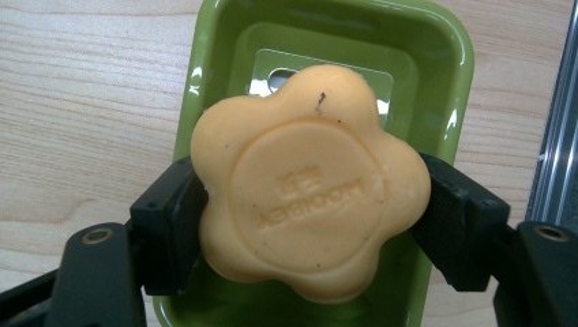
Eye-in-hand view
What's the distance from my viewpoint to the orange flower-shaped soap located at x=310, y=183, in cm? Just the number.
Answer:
6.8
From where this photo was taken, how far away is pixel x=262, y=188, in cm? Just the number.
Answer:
6.8
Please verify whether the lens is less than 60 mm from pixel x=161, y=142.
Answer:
No.
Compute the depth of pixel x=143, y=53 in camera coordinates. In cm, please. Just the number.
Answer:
12.8
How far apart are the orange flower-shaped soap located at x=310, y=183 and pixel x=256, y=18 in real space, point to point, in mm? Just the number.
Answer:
77
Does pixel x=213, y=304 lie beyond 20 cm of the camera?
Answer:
No.
